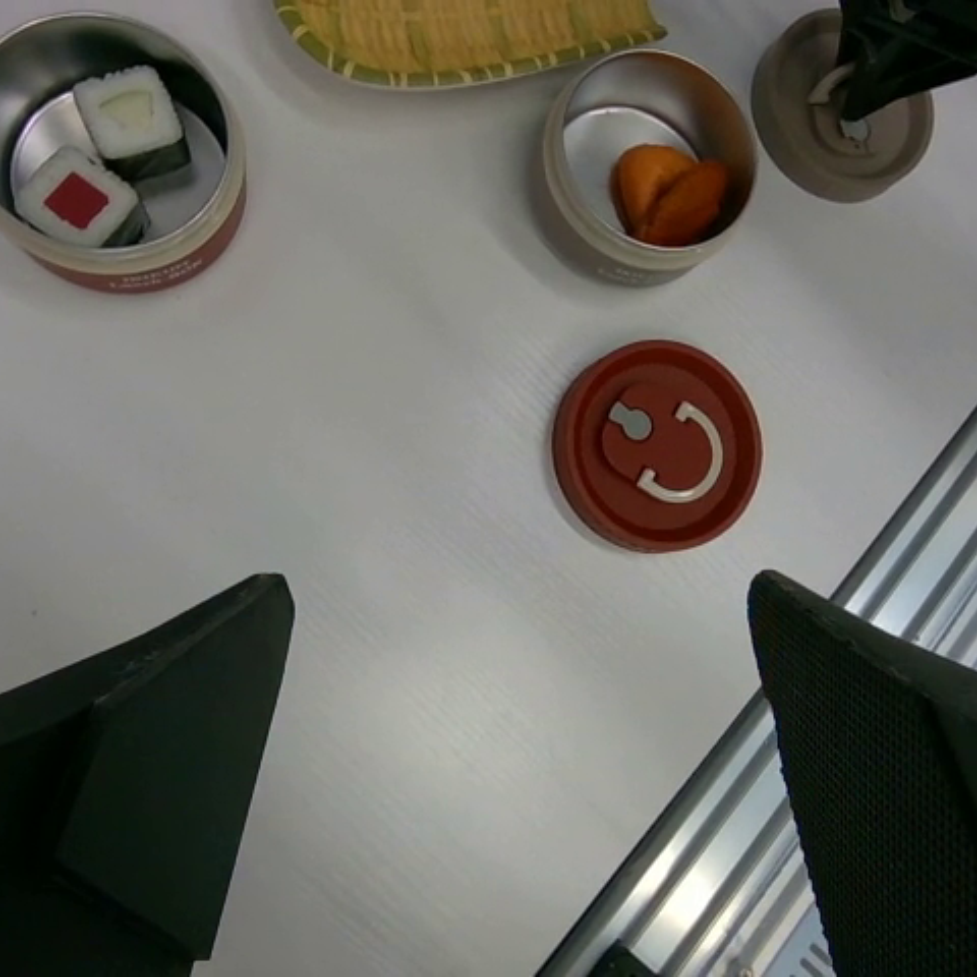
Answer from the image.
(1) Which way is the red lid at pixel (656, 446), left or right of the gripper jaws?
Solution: Looks like right.
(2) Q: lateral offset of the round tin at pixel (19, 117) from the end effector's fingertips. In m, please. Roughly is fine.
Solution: Estimate: 0.23 meters left.
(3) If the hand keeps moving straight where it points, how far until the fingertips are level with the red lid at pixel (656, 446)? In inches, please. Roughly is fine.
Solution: Around 8 inches forward.
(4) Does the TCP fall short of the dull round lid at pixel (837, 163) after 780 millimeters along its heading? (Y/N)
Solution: N
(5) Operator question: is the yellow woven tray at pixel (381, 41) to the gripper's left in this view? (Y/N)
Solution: Y
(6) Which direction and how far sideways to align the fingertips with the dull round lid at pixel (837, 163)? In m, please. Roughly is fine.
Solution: Roughly 0.19 meters right for the dull round lid at pixel (837, 163).
